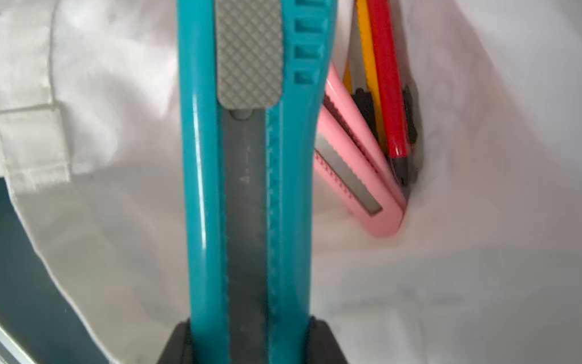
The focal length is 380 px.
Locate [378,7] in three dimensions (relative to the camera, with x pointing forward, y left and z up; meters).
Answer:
(0.256, -0.057, 0.110)

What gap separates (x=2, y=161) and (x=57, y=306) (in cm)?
19.5

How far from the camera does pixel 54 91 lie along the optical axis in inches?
5.62

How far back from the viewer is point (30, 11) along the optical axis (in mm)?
113

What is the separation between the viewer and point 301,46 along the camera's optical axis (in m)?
0.074

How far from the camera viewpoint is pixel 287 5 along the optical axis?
0.229ft

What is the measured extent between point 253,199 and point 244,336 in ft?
0.093

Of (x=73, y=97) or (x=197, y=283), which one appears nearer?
(x=197, y=283)

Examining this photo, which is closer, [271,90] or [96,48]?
[271,90]

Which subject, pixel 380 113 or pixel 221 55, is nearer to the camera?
pixel 221 55

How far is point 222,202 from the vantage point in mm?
78

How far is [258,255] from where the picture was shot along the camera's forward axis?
84 millimetres

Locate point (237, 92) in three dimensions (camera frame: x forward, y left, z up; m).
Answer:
(0.072, 0.011, 0.016)

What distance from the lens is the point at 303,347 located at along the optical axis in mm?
90

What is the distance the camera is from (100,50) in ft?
0.477

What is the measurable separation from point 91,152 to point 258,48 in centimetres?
12.9
